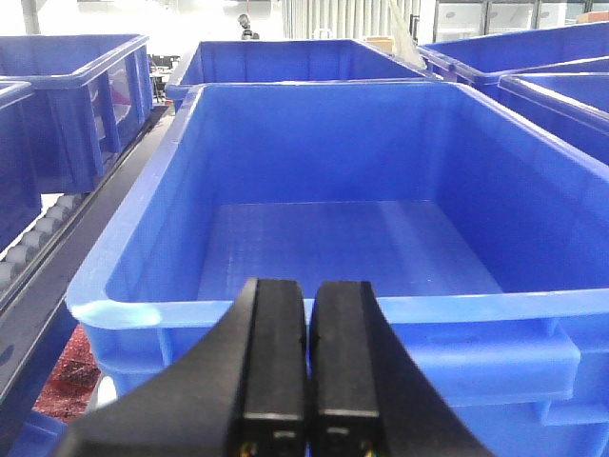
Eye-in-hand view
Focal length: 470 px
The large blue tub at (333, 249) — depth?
20.9 inches
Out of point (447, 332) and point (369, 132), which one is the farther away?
point (369, 132)
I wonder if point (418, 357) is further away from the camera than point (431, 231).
no
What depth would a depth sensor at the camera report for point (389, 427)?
2.7 inches
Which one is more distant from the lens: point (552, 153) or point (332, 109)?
point (332, 109)
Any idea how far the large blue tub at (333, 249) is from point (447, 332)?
13.9 inches
